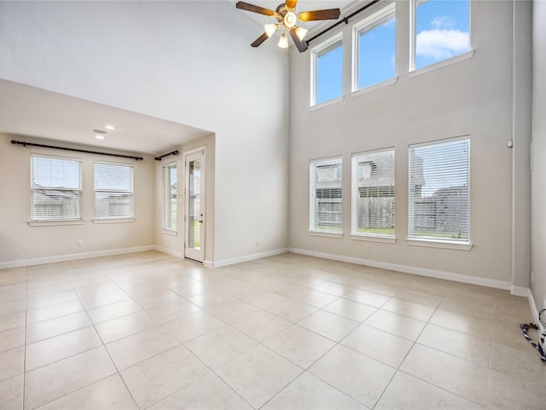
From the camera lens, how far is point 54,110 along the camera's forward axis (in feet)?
11.8

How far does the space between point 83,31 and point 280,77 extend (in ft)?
13.4

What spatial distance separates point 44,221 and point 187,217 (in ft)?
9.47

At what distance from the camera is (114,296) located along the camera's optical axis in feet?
10.9

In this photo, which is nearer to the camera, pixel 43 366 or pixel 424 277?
pixel 43 366

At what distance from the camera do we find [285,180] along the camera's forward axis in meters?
6.30

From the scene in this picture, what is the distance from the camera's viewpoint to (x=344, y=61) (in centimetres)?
533

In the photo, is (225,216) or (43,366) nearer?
(43,366)

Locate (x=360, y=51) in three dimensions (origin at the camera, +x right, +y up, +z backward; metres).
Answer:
(1.87, 3.29, -5.23)

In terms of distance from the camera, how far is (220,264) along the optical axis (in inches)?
192

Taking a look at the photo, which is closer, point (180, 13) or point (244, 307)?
point (244, 307)

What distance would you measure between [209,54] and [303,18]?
6.79 feet

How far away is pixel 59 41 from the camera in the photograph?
3014mm

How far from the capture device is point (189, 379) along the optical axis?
5.70 feet

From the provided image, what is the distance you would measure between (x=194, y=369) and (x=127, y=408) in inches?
18.4

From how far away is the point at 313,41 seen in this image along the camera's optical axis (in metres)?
5.95

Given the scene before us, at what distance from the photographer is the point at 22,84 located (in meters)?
2.81

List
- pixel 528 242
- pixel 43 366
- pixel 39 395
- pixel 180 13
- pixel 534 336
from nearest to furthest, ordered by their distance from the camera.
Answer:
pixel 39 395 < pixel 43 366 < pixel 534 336 < pixel 528 242 < pixel 180 13

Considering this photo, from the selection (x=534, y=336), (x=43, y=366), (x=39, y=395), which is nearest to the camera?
(x=39, y=395)

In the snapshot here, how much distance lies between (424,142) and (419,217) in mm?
1317

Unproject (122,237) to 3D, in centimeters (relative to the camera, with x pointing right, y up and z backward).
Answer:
(-386, -83, -617)

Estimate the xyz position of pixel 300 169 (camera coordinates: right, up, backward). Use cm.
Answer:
(70, 90, -614)

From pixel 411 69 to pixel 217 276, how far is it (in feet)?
16.8
